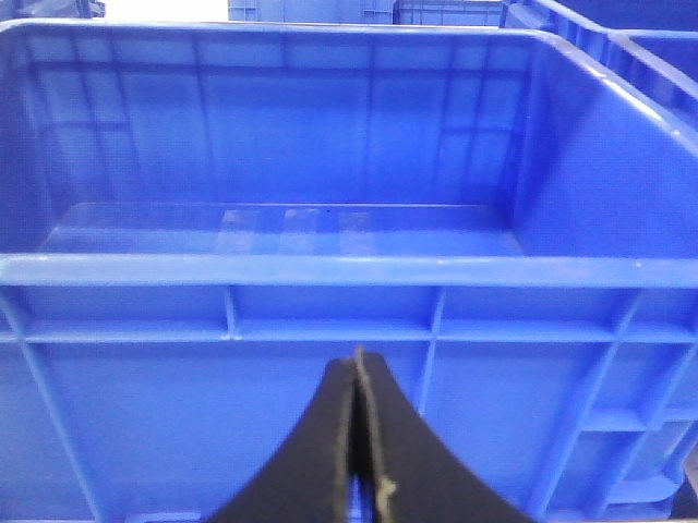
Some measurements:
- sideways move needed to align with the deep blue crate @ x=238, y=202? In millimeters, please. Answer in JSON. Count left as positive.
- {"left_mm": 98}
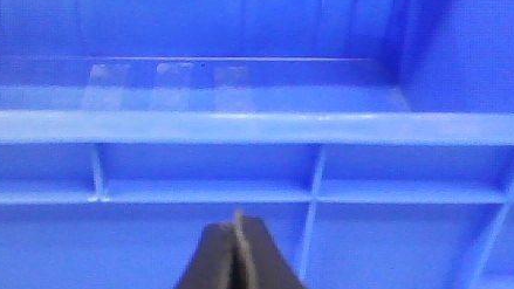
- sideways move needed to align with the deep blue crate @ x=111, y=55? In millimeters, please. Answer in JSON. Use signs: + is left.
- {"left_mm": 95}
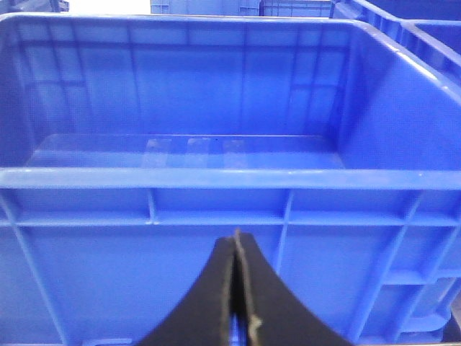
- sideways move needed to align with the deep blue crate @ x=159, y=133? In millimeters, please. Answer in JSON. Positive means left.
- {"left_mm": 95}
